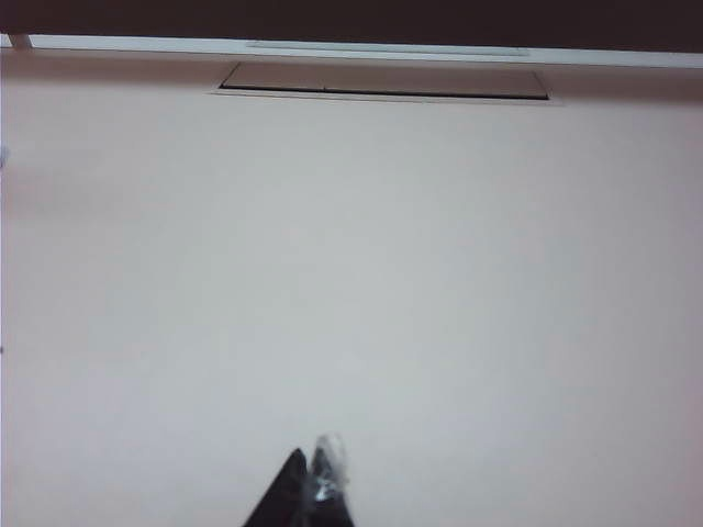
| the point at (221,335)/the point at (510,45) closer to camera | The point at (221,335). |
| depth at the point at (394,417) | 23.7 cm. |
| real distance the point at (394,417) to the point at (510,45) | 56.2 cm. |
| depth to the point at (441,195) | 39.5 cm. |
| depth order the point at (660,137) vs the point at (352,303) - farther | The point at (660,137). |
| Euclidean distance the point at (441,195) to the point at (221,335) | 20.6 cm. |
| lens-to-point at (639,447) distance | 22.6 cm. |
